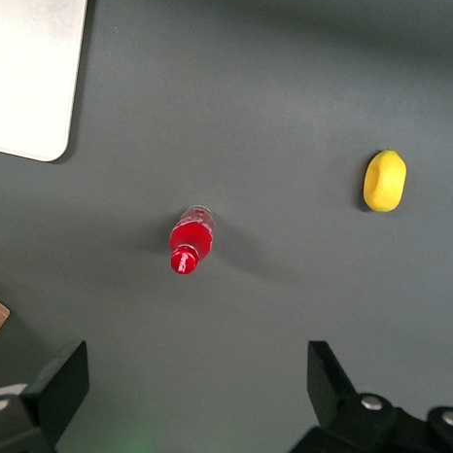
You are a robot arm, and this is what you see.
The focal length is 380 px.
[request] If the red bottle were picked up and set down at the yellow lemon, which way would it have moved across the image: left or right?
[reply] right
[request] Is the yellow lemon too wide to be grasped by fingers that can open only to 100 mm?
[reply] no
